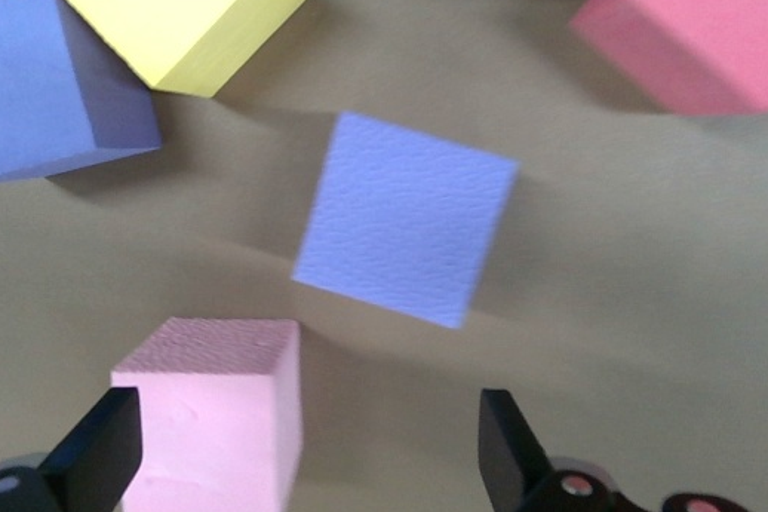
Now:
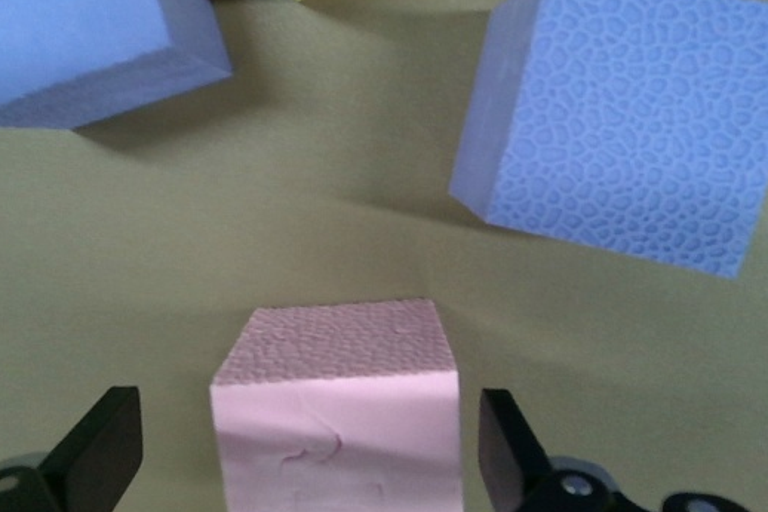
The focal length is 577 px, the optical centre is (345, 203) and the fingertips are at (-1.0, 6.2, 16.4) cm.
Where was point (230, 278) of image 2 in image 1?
[153, 293]
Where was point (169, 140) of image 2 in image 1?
[115, 190]
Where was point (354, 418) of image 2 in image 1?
[204, 401]
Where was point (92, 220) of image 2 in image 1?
[56, 244]
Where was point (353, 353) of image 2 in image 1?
[215, 357]
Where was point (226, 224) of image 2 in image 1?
[152, 254]
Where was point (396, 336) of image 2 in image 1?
[253, 347]
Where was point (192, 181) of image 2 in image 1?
[130, 221]
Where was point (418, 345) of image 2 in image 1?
[262, 355]
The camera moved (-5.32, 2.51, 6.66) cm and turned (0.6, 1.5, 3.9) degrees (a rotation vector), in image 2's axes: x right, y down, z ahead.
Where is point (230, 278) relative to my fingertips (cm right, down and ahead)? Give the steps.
In image 1: (153, 293)
Lens distortion: small
Without the rotation = (153, 293) rotated by (-0.6, -1.5, -3.9) degrees = (143, 314)
Shift in x = 143 - 230 = -87 px
Pixels from centre = 143 - 345 = -202 px
Depth = (focal length * move right - pixels from centre * move ahead) / shift = (577 * (-5.32) - (-202) * 6.66) / (-87) = (-3069.64 - (-1345.32)) / (-87) = -1724.32 / (-87) = 19.8 cm
Right of the camera = (x - centre x) * depth / focal length = (230 - 345) * 19.8 / 577 = -3.9 cm
Down from the camera = (y - centre y) * depth / focal length = (278 - 203) * 19.8 / 577 = 2.6 cm
Offset = (right, down, depth) - fingertips = (-3.9, 2.6, 19.8) - (-1.0, 6.2, 16.4) = (-2.9, -3.6, 3.4) cm
Is that point where the fingertips would close? no
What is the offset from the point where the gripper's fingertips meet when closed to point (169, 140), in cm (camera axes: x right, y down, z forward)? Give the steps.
In image 1: (115, 190)
Lens distortion: small
Without the rotation = (115, 190) rotated by (-0.6, -1.5, -3.9) degrees = (97, 212)
Shift in x = 97 - 169 = -72 px
Pixels from centre = 97 - 345 = -248 px
Depth = (focal length * move right - pixels from centre * move ahead) / shift = (577 * (-5.32) - (-248) * 6.66) / (-72) = (-3069.64 - (-1651.68)) / (-72) = -1417.96 / (-72) = 19.7 cm
Right of the camera = (x - centre x) * depth / focal length = (169 - 345) * 19.7 / 577 = -6.0 cm
Down from the camera = (y - centre y) * depth / focal length = (140 - 203) * 19.7 / 577 = -2.2 cm
Offset = (right, down, depth) - fingertips = (-6.0, -2.2, 19.7) - (-1.0, 6.2, 16.4) = (-5.0, -8.4, 3.3) cm
Is that point where the fingertips would close? no
